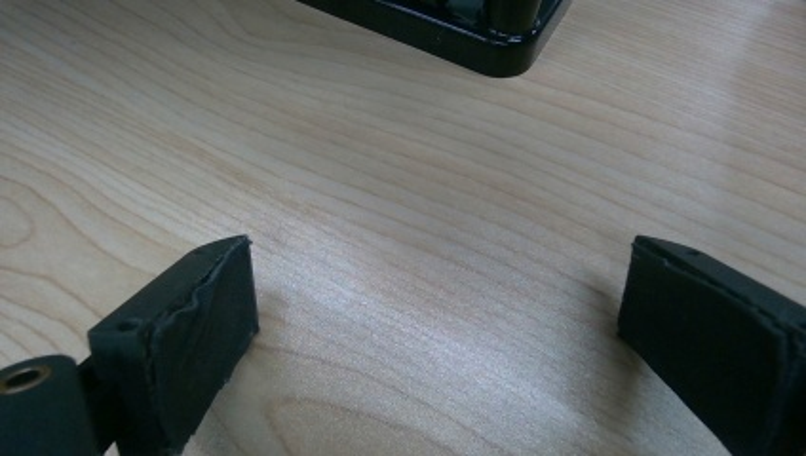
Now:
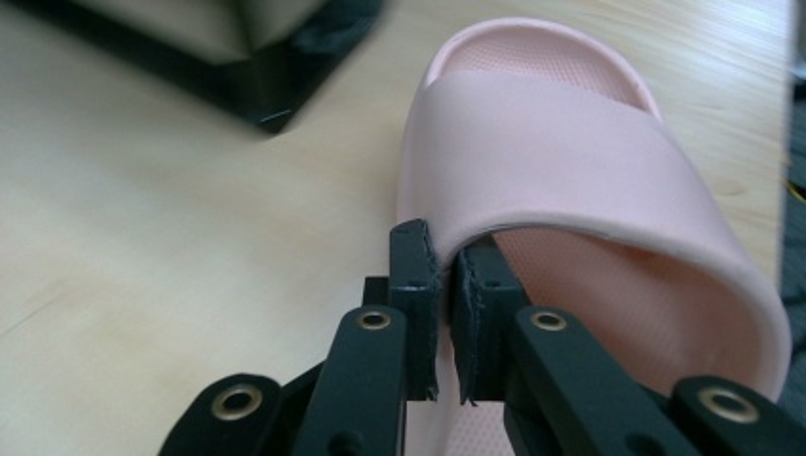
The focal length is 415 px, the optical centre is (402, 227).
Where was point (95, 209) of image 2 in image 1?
[169, 227]
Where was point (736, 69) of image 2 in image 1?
out of view
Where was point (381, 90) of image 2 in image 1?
[612, 18]
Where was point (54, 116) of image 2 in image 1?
[95, 70]
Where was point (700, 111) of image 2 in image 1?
out of view
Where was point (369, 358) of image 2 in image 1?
on the gripper
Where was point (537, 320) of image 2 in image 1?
on the gripper
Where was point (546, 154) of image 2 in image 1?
out of view
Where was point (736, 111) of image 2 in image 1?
out of view
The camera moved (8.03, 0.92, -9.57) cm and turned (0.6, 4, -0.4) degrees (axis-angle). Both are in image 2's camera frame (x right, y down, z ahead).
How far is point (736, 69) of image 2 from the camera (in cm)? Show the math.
Match in image 1: out of view, so can't triangulate
Depth by eye: about 28.7 cm
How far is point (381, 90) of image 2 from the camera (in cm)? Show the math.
Match in image 1: (612, 18)
Lens distortion: small
Without the rotation = (612, 18) rotated by (-0.6, -4, 0.4) degrees = (577, 31)
Parallax in x = 577 - 381 = 196 px
Pixels from centre = 577 - 402 = 175 px
Depth = (focal length * move right - pixels from centre * move ahead) / parallax = (415 * 8.03 - 175 * (-9.57)) / 196 = (3332.45 - (-1674.75)) / 196 = 5007.2 / 196 = 25.5 cm
